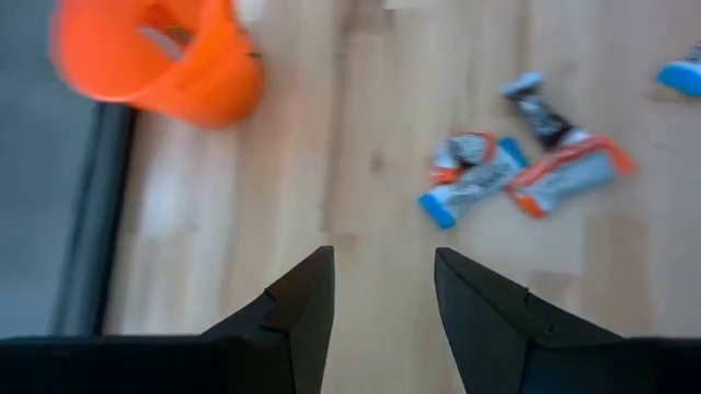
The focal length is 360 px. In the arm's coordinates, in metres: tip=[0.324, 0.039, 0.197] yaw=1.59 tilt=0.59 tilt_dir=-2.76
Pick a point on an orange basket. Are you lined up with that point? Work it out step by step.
Orange basket: pixel (159, 55)
Going straight down, the gripper lands at: (422, 267)
Offset right in the image ≈ -0.242 m
Offset up in the image ≈ 0.206 m
Image right, in the arm's axes = (cos(yaw), sin(yaw)) = (cos(1.59), sin(1.59)) = (-0.019, 1.000)
Image up, in the arm's axes = (-sin(yaw), cos(yaw)) = (-1.000, -0.019)
Move = offset right * image right + offset up * image up = -0.242 * (-0.019, 1.000) + 0.206 * (-1.000, -0.019) = (-0.201, -0.246) m
Target = tip + move = (0.324, 0.039) + (-0.201, -0.246) = (0.123, -0.207) m
Distance to move = sqrt((-0.201)^2 + (-0.246)^2) = 0.318 m
Lined up (within 0.02 m)? 0.318 >= 0.02, so no
